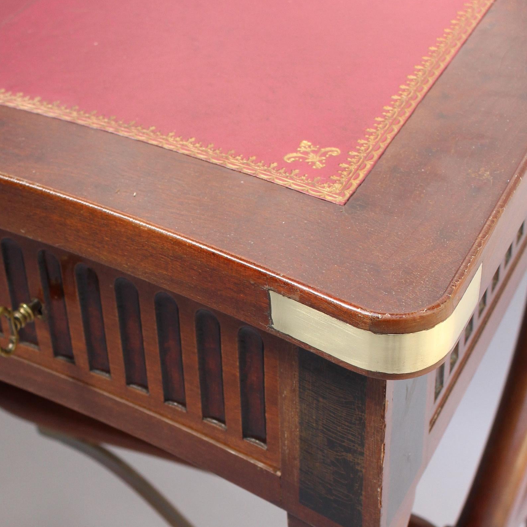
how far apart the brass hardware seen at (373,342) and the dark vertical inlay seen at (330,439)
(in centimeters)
9.7 cm

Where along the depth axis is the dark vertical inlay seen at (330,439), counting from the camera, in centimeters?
96.3 cm

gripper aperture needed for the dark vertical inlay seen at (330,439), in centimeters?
3.4 cm

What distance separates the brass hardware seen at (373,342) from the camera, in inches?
34.5 in

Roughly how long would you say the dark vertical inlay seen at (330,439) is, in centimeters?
9.0 cm

